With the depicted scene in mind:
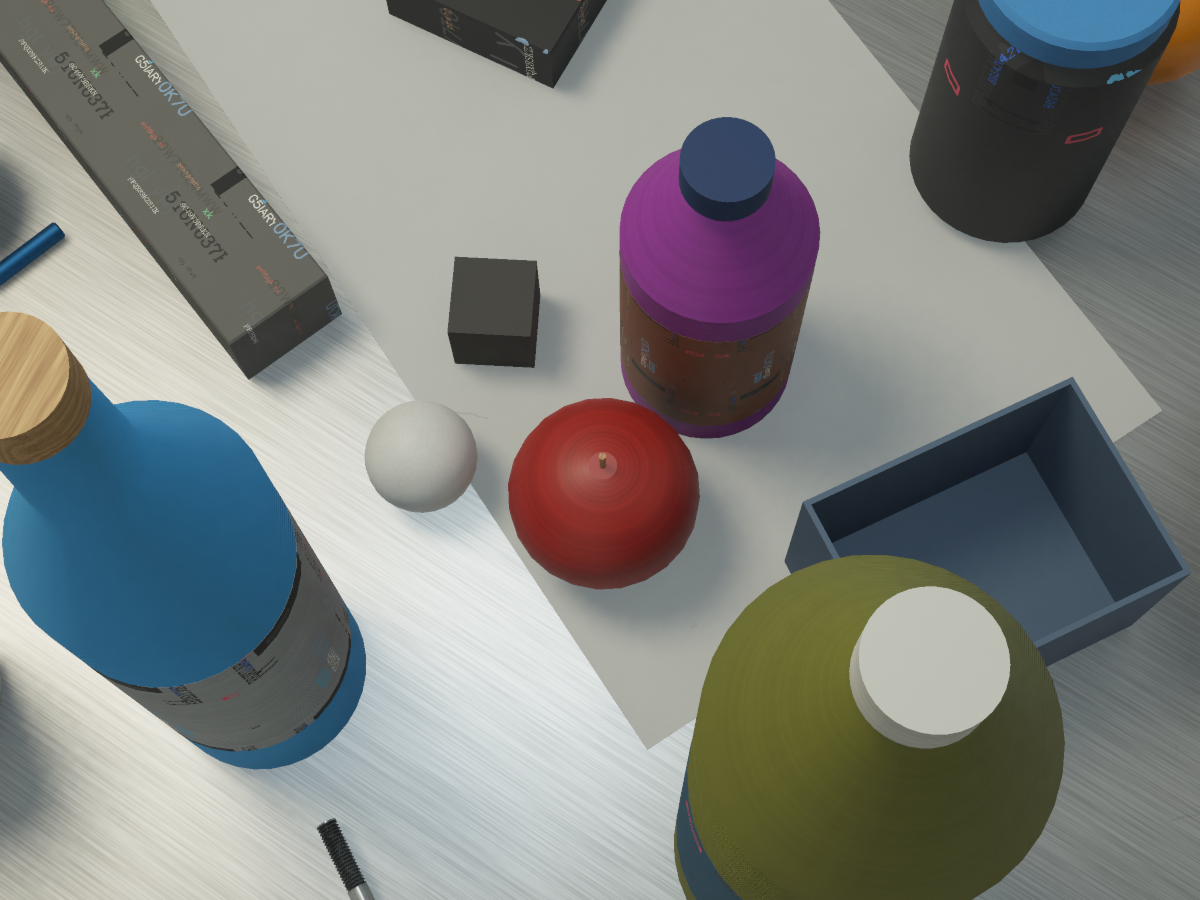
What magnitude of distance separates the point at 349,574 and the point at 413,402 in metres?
0.072

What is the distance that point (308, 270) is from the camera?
2.238 feet

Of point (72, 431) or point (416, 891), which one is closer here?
point (72, 431)

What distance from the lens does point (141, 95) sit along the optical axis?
709 millimetres

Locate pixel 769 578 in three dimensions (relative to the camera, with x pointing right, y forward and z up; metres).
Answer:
(0.065, 0.678, -0.049)

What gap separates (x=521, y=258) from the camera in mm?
724

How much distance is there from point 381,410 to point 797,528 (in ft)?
0.583

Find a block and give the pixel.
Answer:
(494, 312)

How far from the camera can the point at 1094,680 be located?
0.664 m

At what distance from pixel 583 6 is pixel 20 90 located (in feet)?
0.797

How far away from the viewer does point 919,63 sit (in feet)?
2.467

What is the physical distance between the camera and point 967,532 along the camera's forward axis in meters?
0.680

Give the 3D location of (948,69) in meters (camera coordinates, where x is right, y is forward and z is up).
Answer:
(0.127, 0.647, 0.139)

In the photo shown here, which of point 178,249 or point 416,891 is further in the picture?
point 178,249

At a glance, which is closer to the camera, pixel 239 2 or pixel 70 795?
pixel 70 795

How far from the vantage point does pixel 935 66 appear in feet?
2.198

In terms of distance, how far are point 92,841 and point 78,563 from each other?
235mm

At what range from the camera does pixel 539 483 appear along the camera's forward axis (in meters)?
0.630
